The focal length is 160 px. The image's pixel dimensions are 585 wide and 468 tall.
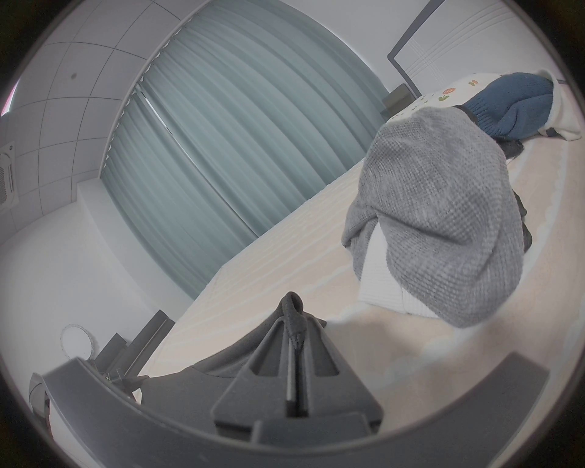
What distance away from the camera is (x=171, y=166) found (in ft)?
4.21

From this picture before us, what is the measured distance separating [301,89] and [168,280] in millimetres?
2739

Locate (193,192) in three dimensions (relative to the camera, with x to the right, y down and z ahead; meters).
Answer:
(-0.983, -0.416, 1.384)

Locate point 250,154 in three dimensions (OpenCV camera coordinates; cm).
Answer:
(-34.5, -65.4, 118.4)

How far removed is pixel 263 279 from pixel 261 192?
101.7 cm

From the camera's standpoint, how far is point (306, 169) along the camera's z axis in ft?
3.89

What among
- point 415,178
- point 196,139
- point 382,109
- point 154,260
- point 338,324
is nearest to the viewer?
point 415,178

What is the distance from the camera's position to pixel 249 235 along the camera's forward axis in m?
1.47

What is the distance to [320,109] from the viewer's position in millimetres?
999

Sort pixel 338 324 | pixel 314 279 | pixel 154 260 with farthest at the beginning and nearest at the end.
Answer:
pixel 154 260
pixel 314 279
pixel 338 324

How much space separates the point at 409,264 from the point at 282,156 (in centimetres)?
126.2

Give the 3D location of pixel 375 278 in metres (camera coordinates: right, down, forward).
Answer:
(0.075, 0.039, 0.129)

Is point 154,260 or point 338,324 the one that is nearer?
point 338,324

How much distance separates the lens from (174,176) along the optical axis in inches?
52.24

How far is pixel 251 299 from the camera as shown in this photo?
1.180 ft

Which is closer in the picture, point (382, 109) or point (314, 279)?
point (314, 279)

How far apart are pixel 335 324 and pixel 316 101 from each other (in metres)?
1.39

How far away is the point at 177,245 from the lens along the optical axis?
166.9 centimetres

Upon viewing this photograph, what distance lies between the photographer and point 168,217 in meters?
1.52

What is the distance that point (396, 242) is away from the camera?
10.1 centimetres

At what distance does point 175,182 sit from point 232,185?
0.69 metres

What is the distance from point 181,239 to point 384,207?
80.75 inches

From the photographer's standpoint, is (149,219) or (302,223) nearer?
(302,223)
